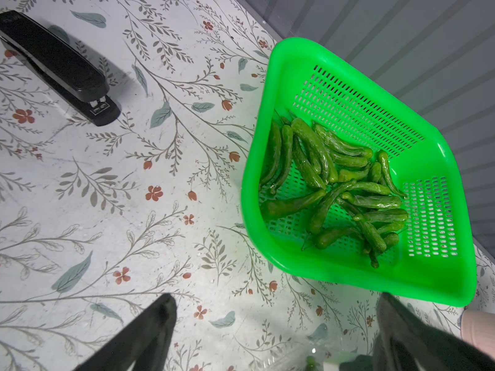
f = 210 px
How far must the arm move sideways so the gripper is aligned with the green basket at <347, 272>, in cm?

Right 7.0 cm.

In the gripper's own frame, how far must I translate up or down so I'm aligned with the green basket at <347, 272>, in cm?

Down 7.1 cm.

